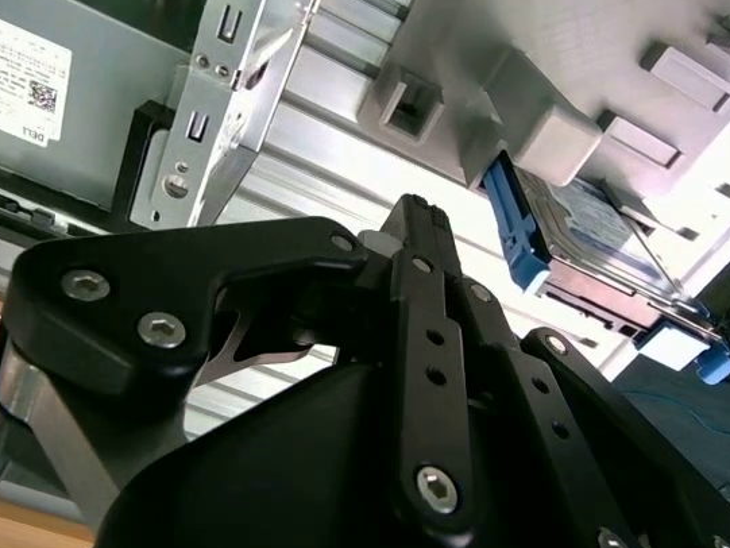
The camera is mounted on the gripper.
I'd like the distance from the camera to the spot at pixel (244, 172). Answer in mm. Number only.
337

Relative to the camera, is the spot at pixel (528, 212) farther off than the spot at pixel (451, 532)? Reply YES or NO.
YES

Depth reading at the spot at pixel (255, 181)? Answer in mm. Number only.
388

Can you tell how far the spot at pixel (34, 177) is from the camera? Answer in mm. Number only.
219

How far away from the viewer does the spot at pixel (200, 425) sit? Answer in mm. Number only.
532

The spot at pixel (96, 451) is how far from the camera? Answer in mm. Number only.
69

